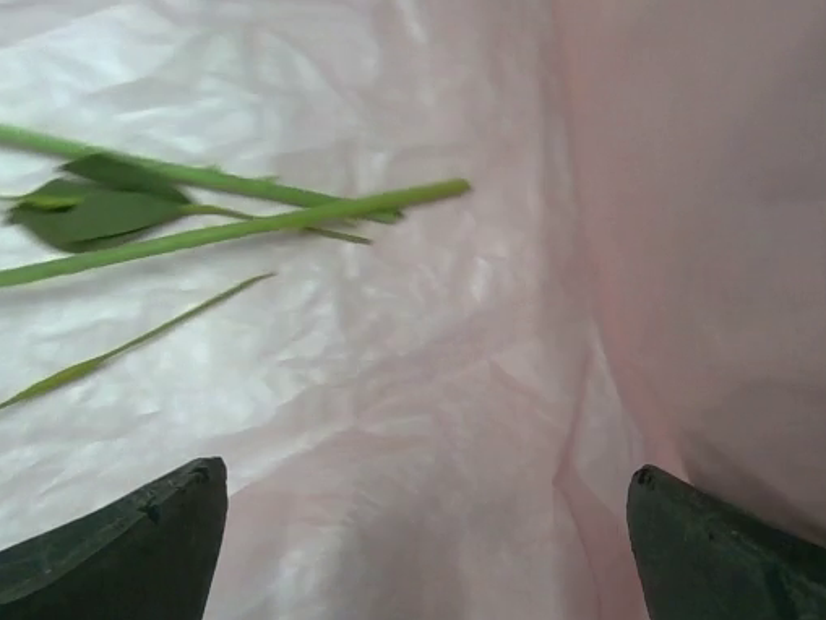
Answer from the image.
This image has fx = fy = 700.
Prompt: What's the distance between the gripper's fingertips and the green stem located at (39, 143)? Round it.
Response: 16 cm.

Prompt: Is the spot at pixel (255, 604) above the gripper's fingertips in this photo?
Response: No.

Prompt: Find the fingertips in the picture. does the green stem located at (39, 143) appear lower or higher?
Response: Higher.

